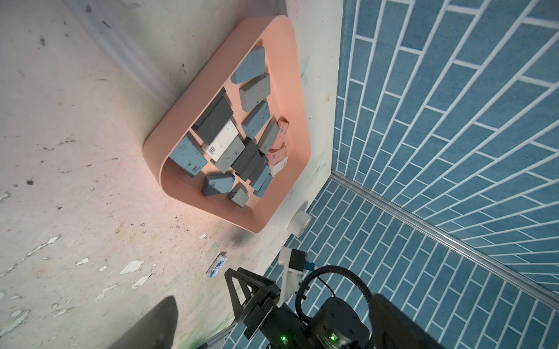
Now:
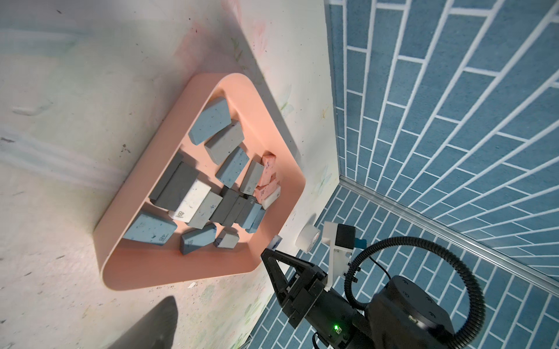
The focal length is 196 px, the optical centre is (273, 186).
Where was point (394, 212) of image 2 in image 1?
[378, 205]
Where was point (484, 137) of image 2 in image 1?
[463, 126]
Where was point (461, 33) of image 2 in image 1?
[454, 28]
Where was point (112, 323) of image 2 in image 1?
[135, 250]
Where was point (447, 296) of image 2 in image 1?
[421, 282]
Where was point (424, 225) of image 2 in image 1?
[404, 218]
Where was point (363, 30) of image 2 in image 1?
[372, 20]
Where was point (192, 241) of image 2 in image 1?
[215, 184]
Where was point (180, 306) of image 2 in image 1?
[189, 256]
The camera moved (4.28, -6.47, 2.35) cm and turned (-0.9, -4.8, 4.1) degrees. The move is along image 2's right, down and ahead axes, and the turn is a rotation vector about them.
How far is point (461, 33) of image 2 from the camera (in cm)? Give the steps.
Match in image 1: (454, 28)
Lens distortion: small, but non-square pixels can throw off triangulation
Depth by eye ≈ 23.0 cm
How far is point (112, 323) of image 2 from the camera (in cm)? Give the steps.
Match in image 1: (135, 250)
Lens distortion: small, but non-square pixels can throw off triangulation
Depth by eye ≈ 21.2 cm
